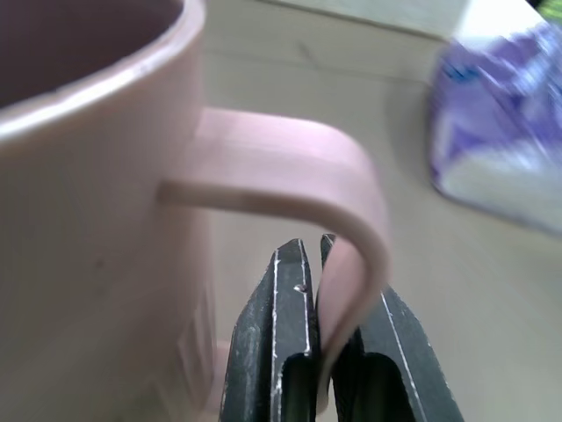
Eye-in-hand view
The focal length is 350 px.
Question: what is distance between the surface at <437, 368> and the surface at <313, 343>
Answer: 0.9 in

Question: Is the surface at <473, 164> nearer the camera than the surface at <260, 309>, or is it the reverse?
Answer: the surface at <260, 309>

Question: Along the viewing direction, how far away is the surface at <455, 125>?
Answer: 7.3 in

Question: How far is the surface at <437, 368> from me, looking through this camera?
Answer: 2.4 in

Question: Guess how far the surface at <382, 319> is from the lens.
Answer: 2.5 in

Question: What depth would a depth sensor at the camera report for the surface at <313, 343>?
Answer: 2.4 in

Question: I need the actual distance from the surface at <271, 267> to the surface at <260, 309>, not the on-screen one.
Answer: 0.5 in

